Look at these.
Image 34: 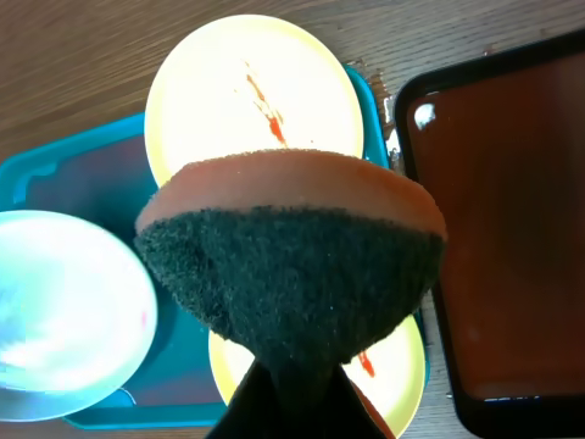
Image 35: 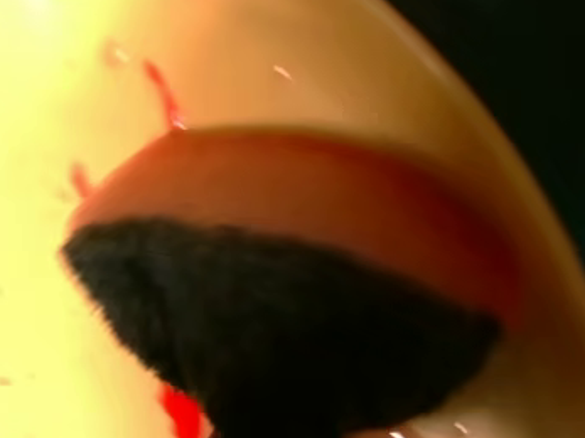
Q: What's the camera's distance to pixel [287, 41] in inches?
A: Somewhere near 3.2 inches.
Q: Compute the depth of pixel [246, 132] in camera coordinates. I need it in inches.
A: About 3.5 inches.
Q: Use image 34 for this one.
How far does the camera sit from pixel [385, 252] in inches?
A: It's about 2.7 inches away.
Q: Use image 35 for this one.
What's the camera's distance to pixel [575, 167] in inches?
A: It's roughly 3.0 inches from the lens.
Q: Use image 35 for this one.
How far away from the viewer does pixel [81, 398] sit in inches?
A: Its depth is about 4.8 inches.
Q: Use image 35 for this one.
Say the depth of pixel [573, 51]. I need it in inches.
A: Roughly 2.8 inches from the viewpoint.
